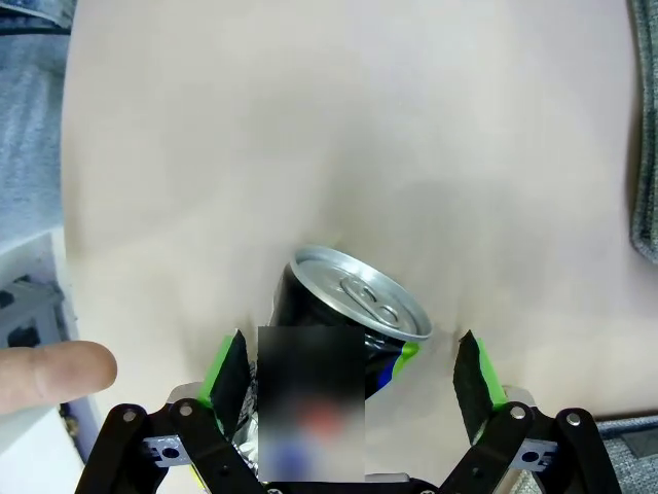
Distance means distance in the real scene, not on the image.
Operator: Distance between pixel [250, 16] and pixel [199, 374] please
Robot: roughly 6.3 inches
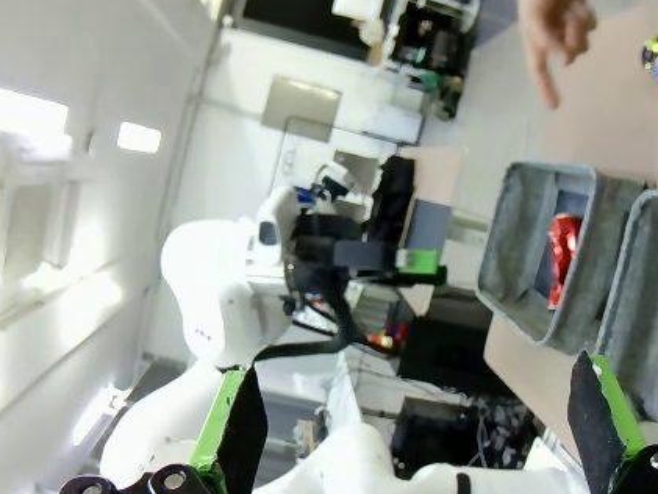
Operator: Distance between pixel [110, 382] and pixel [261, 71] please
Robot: roughly 123.8 inches
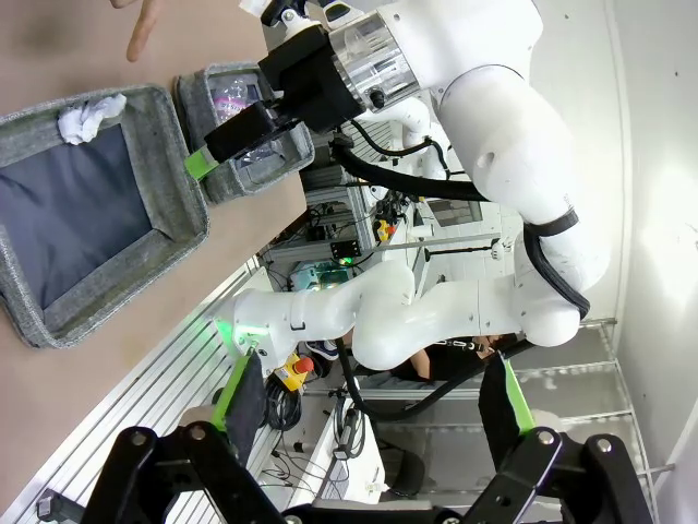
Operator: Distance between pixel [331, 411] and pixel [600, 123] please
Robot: roughly 98.5 inches
